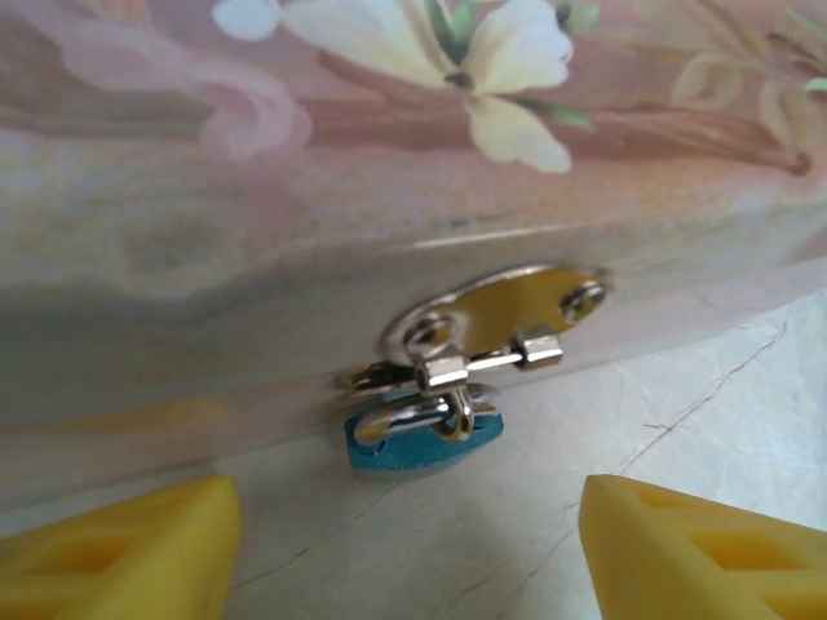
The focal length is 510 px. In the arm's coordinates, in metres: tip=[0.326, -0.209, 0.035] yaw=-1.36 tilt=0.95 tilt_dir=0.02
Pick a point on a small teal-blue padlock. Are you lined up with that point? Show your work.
Small teal-blue padlock: at (408, 435)
Where the gripper would land if lowered vertically: (390, 512)
Error right in the picture: about 0.001 m
Error up in the picture: about 0.013 m
Picture right, in the arm's axes = (cos(yaw), sin(yaw)) = (cos(-1.36), sin(-1.36)) = (0.209, -0.978)
Picture up, in the arm's axes = (-sin(yaw), cos(yaw)) = (0.978, 0.209)
Move = error right * picture right + error up * picture up = 0.001 * (0.209, -0.978) + 0.013 * (0.978, 0.209) = (0.013, 0.002) m
Goal = tip + move = (0.326, -0.209) + (0.013, 0.002) = (0.339, -0.207) m
Length of the move = sqrt(0.013^2 + 0.002^2) = 0.013 m
Lined up (within 0.02 m)? 0.013 < 0.02, so yes
